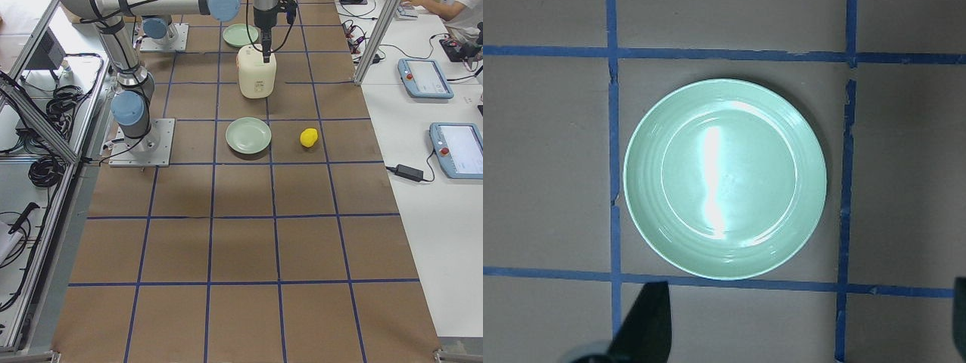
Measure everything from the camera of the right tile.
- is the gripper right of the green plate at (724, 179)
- Yes
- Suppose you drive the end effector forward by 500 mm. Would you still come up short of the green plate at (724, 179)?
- No
